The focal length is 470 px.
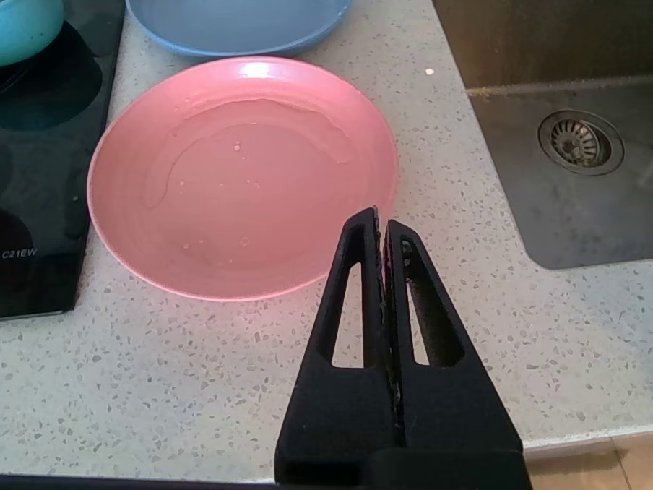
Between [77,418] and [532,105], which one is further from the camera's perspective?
[532,105]

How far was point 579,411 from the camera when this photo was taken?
0.806 ft

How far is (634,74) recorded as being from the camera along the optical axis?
714mm

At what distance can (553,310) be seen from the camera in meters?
0.28

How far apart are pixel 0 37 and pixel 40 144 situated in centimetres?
10.6

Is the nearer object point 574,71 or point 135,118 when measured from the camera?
point 135,118

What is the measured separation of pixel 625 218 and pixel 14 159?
25.60 inches

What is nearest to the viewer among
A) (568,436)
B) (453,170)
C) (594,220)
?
(568,436)

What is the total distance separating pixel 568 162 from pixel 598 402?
46.5 cm

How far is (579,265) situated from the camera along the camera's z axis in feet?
0.95

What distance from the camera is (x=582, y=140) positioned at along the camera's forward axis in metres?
0.65

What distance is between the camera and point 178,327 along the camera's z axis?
0.28 m

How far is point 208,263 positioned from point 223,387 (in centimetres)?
7.5

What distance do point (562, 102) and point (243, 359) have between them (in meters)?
0.64

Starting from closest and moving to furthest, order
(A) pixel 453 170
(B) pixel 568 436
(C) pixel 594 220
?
1. (B) pixel 568 436
2. (A) pixel 453 170
3. (C) pixel 594 220

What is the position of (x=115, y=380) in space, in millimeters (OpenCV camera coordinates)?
(-117, 75, 261)

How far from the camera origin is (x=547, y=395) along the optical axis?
0.820 ft

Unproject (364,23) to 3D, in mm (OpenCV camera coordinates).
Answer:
(35, -200, 424)

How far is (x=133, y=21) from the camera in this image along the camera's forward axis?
42.6cm

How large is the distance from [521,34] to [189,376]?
0.63m

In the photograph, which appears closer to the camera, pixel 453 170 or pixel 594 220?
pixel 453 170

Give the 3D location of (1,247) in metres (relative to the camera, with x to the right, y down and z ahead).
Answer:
(-0.207, 0.002, 0.300)

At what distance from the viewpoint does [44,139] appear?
1.151 feet
